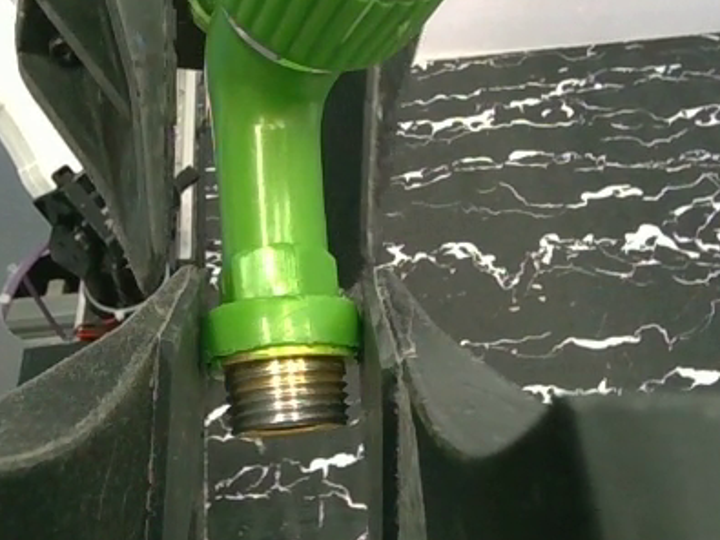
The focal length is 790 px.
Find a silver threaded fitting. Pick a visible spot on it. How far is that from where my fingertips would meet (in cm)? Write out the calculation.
Where the fingertips would meet: pixel (284, 286), depth ≈ 14.9 cm
Silver threaded fitting: pixel (283, 389), depth ≈ 12.5 cm
Ahead = object depth − fingertip depth = 12.5 − 14.9 = -2.4 cm
Right of the fingertips ≈ 0.1 cm
Down from the fingertips ≈ 1.4 cm
Total distance = √(ahead² + right² + down²) = √((-2.4)² + 0.1² + 1.4²) = 2.8 cm
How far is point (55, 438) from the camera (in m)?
0.069
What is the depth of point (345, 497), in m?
0.499
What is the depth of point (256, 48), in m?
0.120
